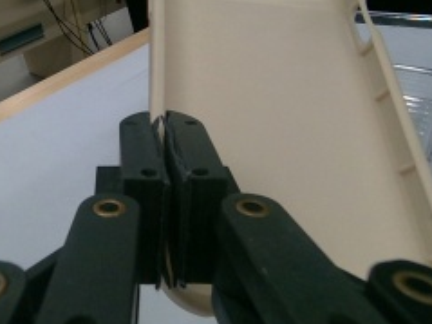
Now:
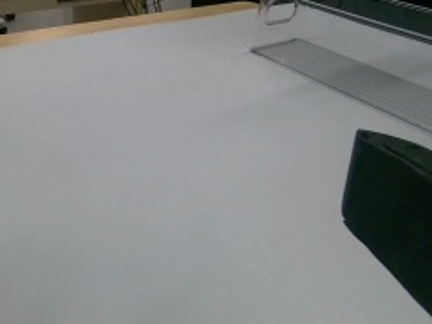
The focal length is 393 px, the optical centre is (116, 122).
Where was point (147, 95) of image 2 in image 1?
[65, 183]
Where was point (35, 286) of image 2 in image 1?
out of view
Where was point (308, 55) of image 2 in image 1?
hidden
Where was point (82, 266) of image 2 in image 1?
out of view
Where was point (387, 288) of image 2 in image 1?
out of view
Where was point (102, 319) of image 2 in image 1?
out of view
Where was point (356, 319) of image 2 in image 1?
out of view
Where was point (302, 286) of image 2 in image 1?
out of view
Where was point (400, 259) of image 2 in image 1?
on the gripper
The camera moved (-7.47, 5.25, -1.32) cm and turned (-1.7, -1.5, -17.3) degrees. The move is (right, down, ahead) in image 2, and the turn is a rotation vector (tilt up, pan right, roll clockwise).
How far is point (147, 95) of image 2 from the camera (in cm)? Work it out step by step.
In image 1: (65, 183)
Lens distortion: small
Without the rotation = (65, 183) rotated by (1.7, 1.5, 17.3) degrees = (61, 155)
Shift in x = 61 − 147 = -86 px
Pixels from centre = 61 − 116 = -55 px
Depth = (focal length × move right − pixels from centre × move ahead) ÷ shift = (393 × (-7.47) − (-55) × (-1.32)) ÷ (-86) = (-2935.71 − 72.6) ÷ (-86) = -3008.31 ÷ (-86) = 35.0 cm
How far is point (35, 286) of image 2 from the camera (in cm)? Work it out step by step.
In image 1: out of view, so can't triangulate
Estimated depth ≈ 18.0 cm
